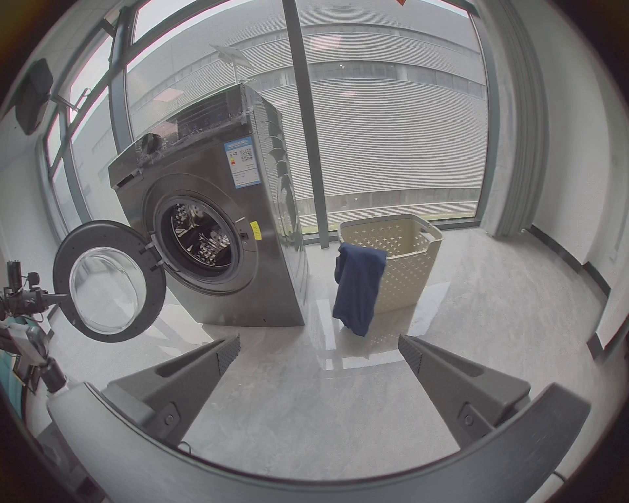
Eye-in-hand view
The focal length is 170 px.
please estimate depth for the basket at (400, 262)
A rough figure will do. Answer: about 53 cm
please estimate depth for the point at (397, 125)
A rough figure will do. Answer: about 89 cm
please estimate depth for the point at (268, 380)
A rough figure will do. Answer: about 52 cm
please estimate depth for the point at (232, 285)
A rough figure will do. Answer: about 57 cm
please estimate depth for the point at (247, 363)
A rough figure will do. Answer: about 58 cm
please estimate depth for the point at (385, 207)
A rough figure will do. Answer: about 121 cm
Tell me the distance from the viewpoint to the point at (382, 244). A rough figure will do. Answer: about 77 cm
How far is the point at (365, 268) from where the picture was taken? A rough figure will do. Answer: about 49 cm
